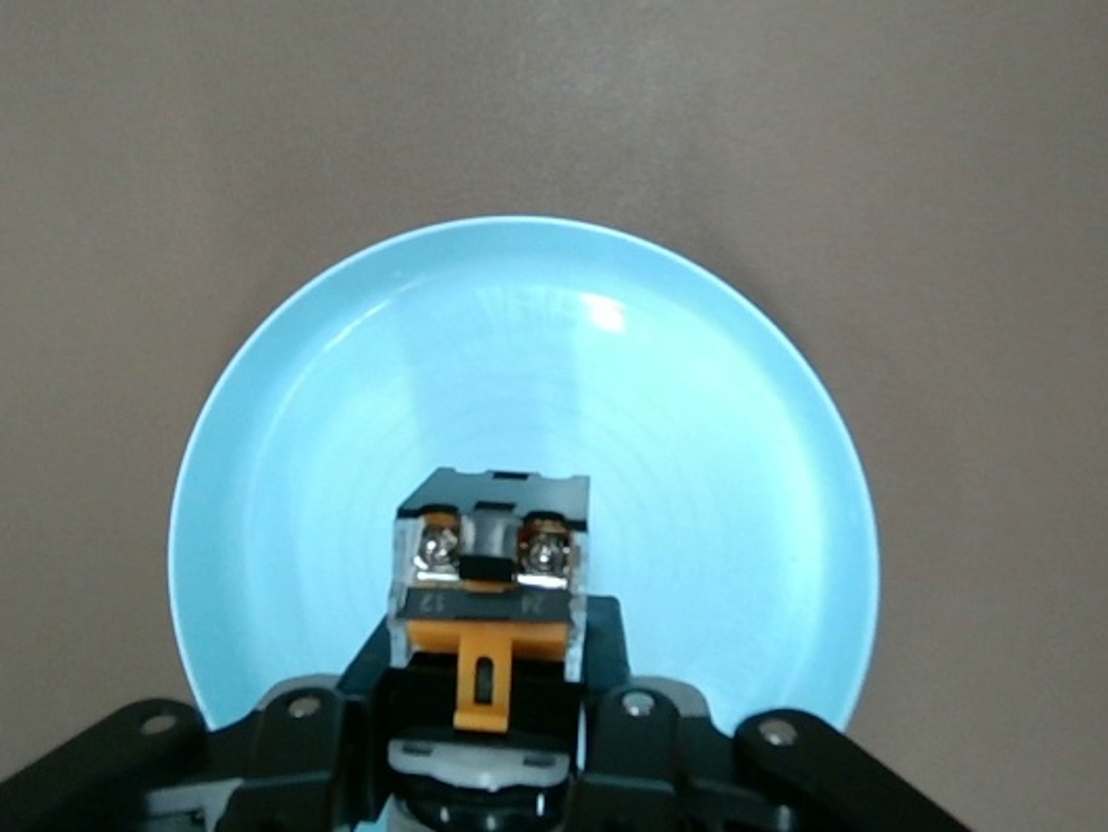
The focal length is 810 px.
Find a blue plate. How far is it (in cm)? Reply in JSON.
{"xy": [541, 346], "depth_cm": 22.2}
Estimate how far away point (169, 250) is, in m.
0.23
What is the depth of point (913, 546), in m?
0.22
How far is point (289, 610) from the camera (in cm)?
22.9
